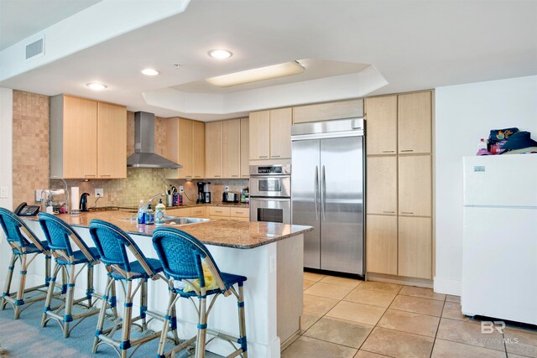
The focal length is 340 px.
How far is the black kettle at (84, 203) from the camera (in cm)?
427.3
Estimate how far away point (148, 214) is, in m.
3.039
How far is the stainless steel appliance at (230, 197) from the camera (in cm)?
591.0
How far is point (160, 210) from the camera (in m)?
3.059
